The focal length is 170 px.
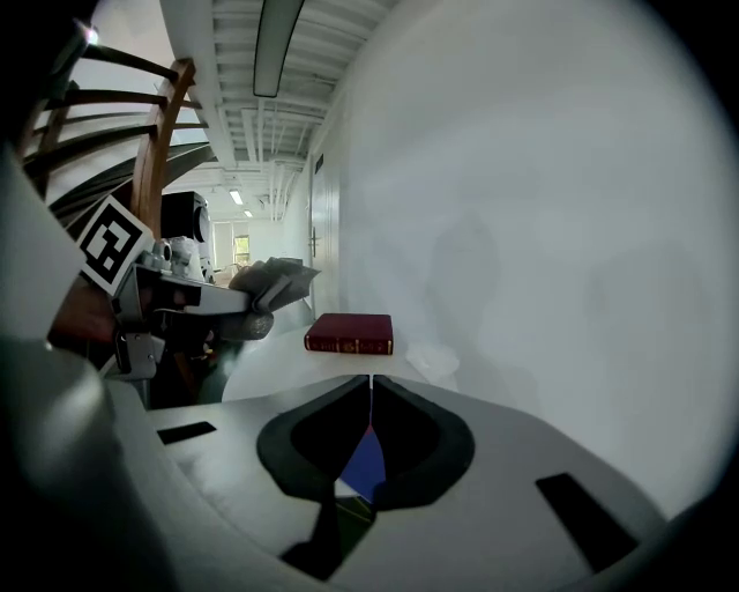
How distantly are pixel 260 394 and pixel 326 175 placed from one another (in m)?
1.627

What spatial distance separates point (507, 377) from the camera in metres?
0.336

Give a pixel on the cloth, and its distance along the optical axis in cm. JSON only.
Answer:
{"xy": [273, 278], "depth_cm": 19.3}

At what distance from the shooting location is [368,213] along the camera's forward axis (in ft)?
2.664

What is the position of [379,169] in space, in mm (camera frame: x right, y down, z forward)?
(42, -538, 701)

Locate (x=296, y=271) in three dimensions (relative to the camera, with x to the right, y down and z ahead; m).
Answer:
(-0.088, -0.022, 0.200)

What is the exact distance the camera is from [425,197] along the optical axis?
20.11 inches

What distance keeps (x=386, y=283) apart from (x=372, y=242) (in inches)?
8.45

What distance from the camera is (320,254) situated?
1710 millimetres

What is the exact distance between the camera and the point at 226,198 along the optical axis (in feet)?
10.273

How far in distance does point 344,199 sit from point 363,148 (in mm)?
334

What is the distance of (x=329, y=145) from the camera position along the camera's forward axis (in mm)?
1246

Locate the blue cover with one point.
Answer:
(364, 463)

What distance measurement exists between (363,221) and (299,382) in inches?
30.42

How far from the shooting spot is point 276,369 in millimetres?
356

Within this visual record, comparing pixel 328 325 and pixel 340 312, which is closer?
pixel 328 325

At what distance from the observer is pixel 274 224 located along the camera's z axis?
392.0 centimetres

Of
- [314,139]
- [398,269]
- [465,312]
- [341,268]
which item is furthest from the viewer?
[314,139]

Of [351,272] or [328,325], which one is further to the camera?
[351,272]
